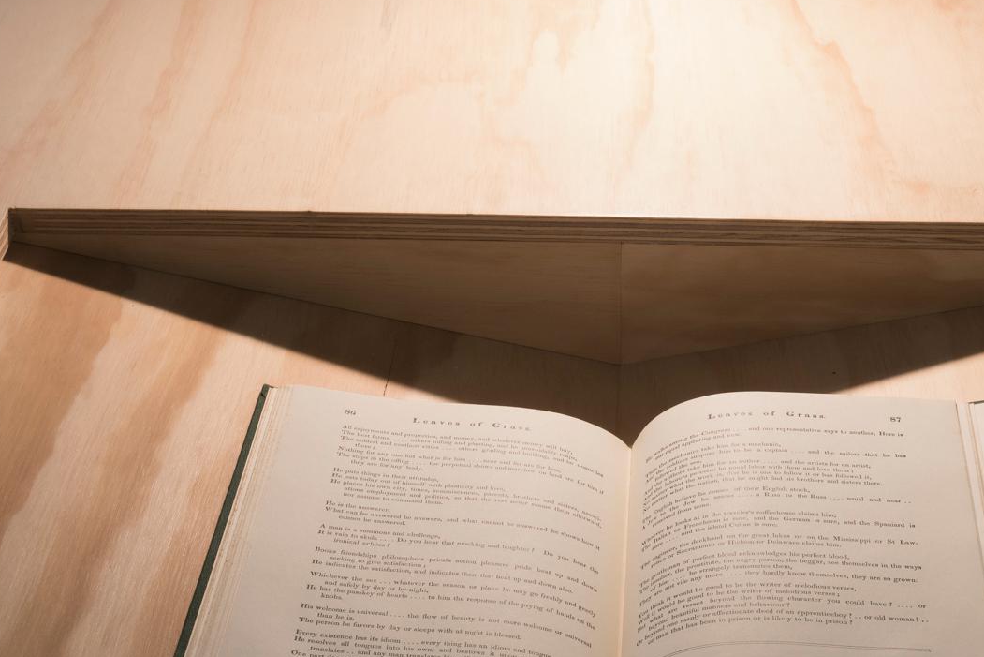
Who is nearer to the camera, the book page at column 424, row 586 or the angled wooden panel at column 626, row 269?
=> book page
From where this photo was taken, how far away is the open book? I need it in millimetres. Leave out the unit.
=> 555
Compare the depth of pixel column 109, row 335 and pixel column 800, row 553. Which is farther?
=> pixel column 109, row 335
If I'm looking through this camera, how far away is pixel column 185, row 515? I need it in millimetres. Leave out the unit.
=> 578
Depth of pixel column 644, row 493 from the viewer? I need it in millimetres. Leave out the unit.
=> 580
